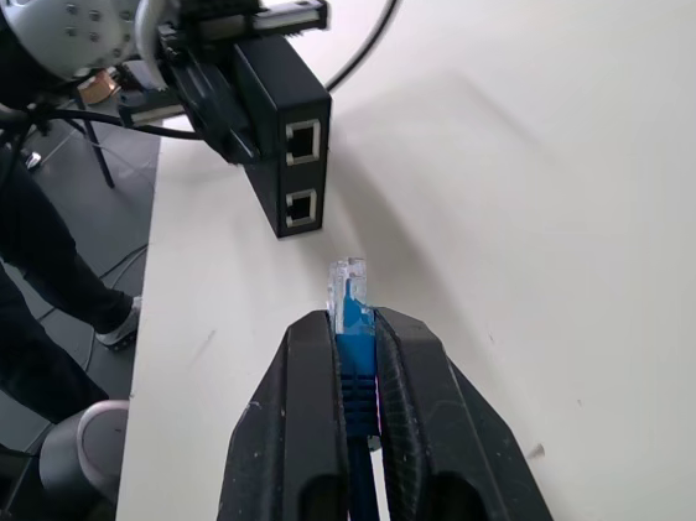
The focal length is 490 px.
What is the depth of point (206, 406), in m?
0.221
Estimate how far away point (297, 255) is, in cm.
26.1
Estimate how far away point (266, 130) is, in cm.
16.7
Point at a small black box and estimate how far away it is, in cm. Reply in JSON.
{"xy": [286, 102], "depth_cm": 15.6}
